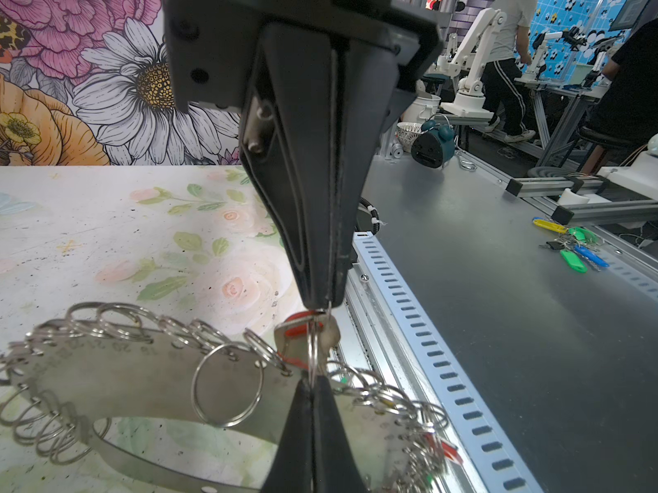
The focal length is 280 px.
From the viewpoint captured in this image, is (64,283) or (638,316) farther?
(638,316)

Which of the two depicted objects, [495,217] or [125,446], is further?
[495,217]

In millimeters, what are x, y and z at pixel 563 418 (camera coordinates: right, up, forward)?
(200, -138, 254)

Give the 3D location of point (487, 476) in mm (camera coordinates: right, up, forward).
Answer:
(115, -156, 214)

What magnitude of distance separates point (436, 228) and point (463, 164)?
14.19 inches

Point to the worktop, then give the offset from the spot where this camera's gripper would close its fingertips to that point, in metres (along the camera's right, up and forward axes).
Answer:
(36,238), offset (-0.372, 0.057, 0.241)

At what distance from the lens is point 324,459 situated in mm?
64

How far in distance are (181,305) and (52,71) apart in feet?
1.77

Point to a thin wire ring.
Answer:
(312, 345)

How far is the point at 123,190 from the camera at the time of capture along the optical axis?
452 millimetres

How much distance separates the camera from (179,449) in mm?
195

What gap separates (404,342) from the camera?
11.53 inches

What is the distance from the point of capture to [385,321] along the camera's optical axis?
1.023ft

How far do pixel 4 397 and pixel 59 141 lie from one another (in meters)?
0.55

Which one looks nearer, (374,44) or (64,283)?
(374,44)

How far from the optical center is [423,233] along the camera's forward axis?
1.501ft

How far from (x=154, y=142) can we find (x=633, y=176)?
1057mm

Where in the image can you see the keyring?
(121, 375)

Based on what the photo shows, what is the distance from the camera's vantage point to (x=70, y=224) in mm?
365

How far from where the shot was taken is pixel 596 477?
223mm
